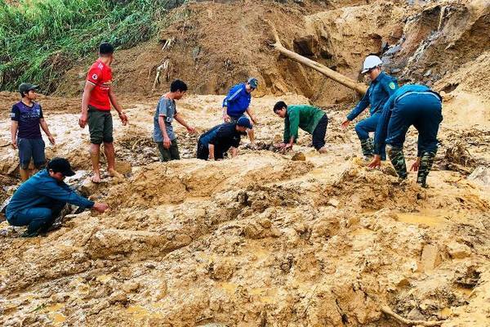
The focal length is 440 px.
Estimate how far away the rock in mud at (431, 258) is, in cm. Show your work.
Opposite edges: (430, 244), (430, 271)
True size ≈ 16.9 cm
Size in the image = 271 − 244 = 27 px
Depth = focal length × true size / size in the image = 440 × 16.9 / 27 = 275.4 cm
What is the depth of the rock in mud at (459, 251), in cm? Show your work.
Opposite edges: (447, 250), (471, 250)
True size ≈ 15.0 cm
Size in the image = 471 − 447 = 24 px
Depth = focal length × true size / size in the image = 440 × 15.0 / 24 = 275.0 cm
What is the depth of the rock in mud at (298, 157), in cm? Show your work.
Opposite edges: (291, 158), (305, 157)
True size ≈ 16.9 cm
Size in the image = √((305 − 291)² + (158 − 157)²) = 14 px
Depth = focal length × true size / size in the image = 440 × 16.9 / 14 = 531.1 cm
